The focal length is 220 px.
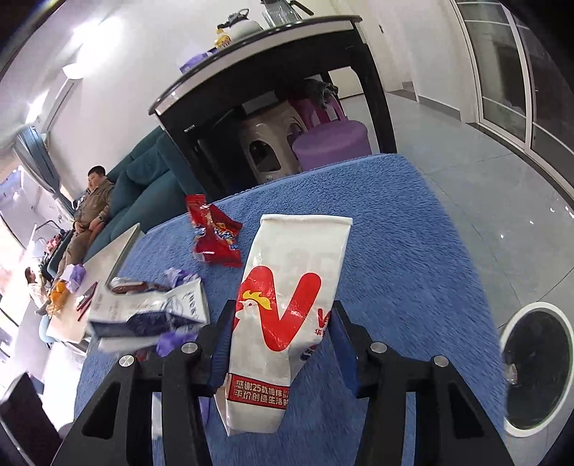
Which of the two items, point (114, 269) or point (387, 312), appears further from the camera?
point (114, 269)

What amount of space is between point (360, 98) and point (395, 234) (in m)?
3.024

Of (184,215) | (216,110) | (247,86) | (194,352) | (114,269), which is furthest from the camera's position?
(114,269)

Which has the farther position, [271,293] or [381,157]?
[381,157]

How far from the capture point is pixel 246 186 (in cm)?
115.8

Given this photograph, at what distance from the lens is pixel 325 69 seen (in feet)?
1.619

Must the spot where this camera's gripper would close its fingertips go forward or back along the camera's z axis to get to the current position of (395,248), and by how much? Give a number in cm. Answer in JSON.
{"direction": "forward", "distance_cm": 5.4}

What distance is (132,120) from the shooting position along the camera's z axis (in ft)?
4.753

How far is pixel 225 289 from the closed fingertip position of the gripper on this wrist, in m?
0.127

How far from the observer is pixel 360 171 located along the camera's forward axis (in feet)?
0.922

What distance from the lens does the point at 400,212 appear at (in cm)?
20.6

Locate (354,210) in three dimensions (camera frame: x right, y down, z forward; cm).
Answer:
(7.9, -4.3, 23.6)

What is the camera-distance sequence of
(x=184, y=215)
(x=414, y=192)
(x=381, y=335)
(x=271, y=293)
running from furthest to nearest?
1. (x=184, y=215)
2. (x=414, y=192)
3. (x=381, y=335)
4. (x=271, y=293)

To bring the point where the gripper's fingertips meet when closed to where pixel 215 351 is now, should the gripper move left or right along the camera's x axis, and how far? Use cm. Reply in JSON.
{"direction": "left", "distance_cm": 2.7}

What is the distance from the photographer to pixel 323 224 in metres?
0.119

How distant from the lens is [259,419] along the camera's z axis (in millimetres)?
79

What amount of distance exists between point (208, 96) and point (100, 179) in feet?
5.978

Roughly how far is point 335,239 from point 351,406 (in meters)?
0.111

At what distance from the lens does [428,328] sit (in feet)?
0.412

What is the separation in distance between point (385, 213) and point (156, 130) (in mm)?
1914

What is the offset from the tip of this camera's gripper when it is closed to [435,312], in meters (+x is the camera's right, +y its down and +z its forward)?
(0.111, 0.011, 0.001)

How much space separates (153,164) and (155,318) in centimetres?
167.2

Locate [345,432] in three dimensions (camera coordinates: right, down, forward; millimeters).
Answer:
(40, 120, 103)

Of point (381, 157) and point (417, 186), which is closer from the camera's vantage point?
point (417, 186)

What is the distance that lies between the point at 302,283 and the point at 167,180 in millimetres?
1356

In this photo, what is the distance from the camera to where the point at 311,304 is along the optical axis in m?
0.107

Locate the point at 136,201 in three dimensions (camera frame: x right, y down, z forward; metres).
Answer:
(-1.063, -0.343, 1.304)
